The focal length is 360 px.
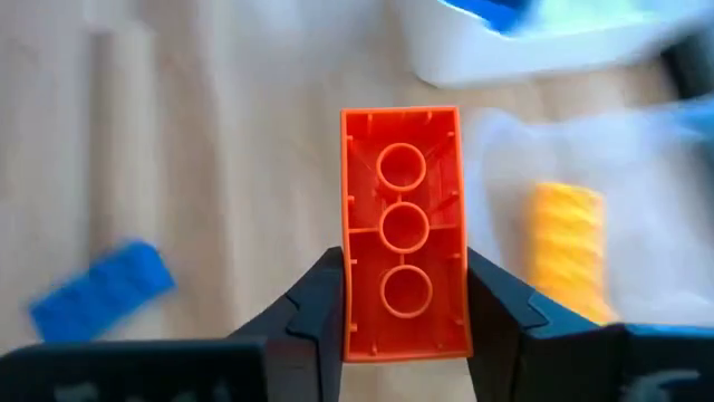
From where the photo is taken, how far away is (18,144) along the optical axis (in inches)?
9.13

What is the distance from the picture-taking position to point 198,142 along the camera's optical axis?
0.779ft

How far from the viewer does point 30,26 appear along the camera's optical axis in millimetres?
252

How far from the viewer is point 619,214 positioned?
0.239 m

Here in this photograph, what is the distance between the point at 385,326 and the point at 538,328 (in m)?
0.038

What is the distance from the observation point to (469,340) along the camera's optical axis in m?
0.085

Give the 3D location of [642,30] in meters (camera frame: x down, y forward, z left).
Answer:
(-0.107, 0.223, -0.174)

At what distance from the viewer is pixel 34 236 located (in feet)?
0.720

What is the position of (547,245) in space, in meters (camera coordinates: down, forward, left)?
(0.025, 0.208, -0.107)

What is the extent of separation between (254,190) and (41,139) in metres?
0.144

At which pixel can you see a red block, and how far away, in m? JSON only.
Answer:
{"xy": [401, 223], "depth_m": 0.095}

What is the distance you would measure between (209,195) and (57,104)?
12.3 centimetres

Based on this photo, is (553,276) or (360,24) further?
(360,24)

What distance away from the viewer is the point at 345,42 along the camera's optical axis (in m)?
0.259

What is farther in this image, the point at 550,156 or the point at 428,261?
the point at 550,156

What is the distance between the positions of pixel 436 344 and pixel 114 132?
0.248 meters

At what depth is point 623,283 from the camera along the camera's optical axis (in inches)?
9.00

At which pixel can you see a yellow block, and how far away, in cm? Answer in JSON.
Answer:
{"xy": [569, 251], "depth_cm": 20.5}
